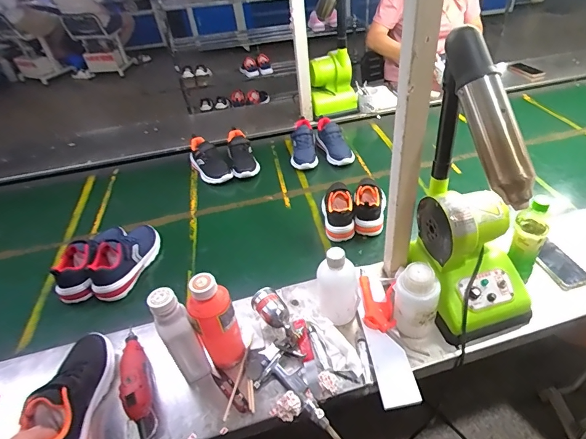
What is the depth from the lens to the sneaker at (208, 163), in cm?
117.8
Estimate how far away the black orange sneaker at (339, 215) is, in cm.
104.2
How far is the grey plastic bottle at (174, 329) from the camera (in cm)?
63.3
